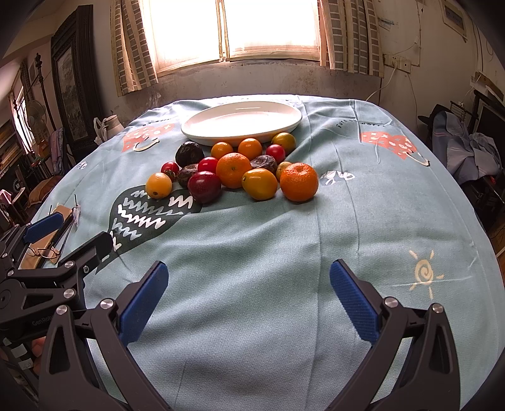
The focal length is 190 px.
the orange at pixel x=299, y=177 est. width ... 45 millimetres
estimated depth of the dark oblong fruit at pixel x=267, y=162 ... 260 millimetres
